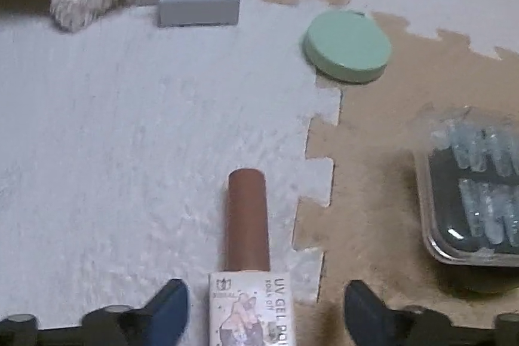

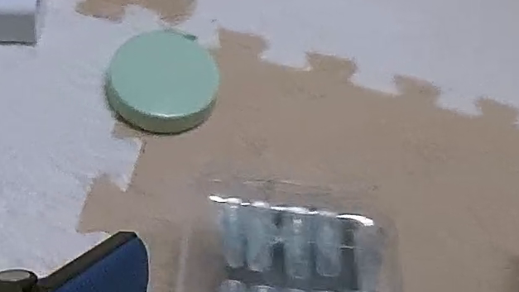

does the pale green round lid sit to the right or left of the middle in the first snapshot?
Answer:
right
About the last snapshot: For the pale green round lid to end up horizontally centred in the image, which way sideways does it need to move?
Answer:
right
